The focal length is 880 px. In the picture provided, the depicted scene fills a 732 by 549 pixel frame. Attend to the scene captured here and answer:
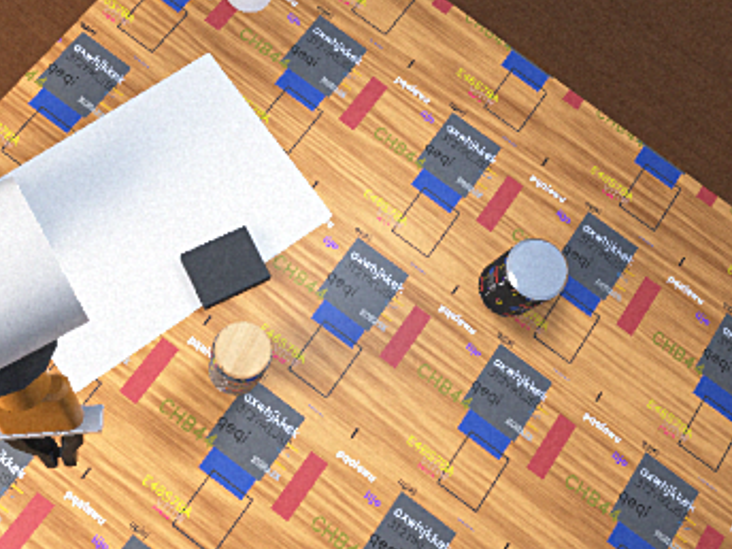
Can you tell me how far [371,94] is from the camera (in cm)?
115.3

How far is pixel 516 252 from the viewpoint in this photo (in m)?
1.020

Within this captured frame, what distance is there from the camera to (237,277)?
1034 mm

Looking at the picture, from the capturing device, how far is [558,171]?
1180mm

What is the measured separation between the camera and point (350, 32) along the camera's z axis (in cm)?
116.8

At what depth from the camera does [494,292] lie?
106.6 cm

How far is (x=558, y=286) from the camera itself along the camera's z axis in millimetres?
1020

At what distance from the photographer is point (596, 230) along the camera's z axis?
117.0 centimetres

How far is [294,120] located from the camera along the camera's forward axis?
112.3 centimetres
